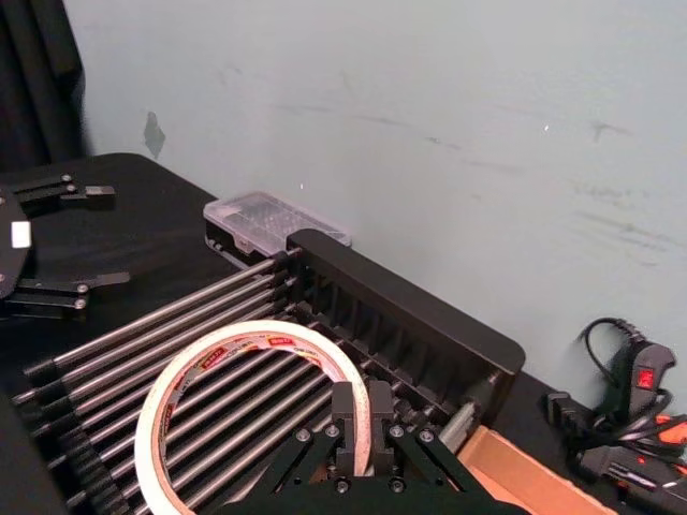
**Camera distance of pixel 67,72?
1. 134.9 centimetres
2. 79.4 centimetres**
2.

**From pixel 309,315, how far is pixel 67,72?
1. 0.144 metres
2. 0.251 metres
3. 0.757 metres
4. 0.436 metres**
3.

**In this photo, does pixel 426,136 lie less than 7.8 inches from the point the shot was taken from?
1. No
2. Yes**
1.

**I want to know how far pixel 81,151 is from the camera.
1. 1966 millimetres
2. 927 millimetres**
2.

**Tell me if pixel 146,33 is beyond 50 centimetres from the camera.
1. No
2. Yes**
2.

